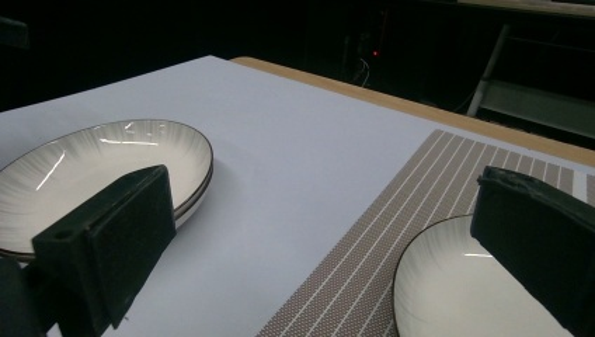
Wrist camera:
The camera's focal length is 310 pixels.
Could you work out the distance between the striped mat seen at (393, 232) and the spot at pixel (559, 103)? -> around 59.9 in
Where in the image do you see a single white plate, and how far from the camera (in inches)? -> (477, 295), 8.2 in
